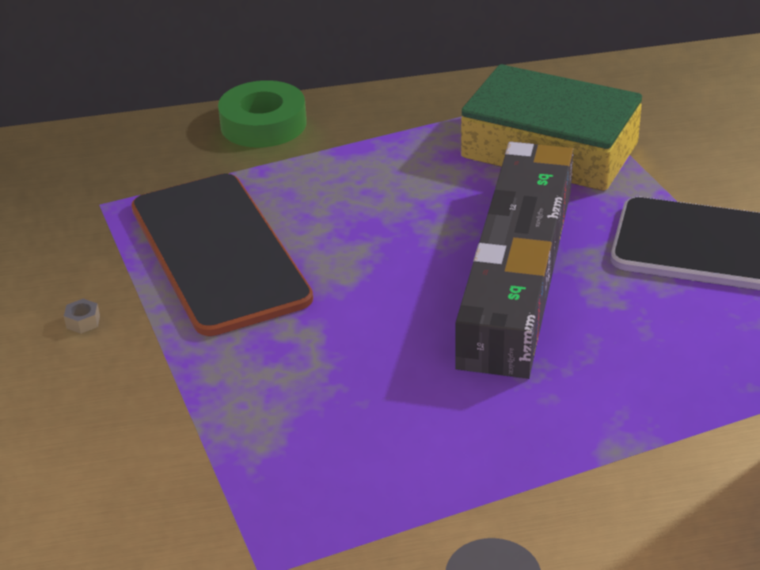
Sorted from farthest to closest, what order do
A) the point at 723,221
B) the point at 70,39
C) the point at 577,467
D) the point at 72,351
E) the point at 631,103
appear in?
the point at 70,39, the point at 631,103, the point at 723,221, the point at 72,351, the point at 577,467

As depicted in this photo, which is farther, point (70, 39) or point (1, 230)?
point (70, 39)

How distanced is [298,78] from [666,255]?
1.702ft

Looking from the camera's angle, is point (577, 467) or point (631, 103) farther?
point (631, 103)

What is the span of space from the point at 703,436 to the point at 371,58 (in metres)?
0.637

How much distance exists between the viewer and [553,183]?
35.49 inches

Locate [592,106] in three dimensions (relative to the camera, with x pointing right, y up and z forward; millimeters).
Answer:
(148, 124, 969)

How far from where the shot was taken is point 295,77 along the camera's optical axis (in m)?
1.299

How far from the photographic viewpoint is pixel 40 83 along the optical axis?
125.4 centimetres

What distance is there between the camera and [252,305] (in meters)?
0.859

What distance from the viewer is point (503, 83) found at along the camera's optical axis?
99.8 centimetres

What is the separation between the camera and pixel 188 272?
0.887 m

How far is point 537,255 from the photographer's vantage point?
2.761 feet

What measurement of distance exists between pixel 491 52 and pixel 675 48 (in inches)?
9.80

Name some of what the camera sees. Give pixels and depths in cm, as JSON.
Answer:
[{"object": "nut", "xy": [81, 316], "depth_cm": 85.3}]

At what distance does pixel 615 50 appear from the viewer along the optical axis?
1.346 metres

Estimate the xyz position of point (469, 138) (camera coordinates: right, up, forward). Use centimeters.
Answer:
(6.3, 10.4, 98.2)

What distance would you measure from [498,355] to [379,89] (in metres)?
0.341
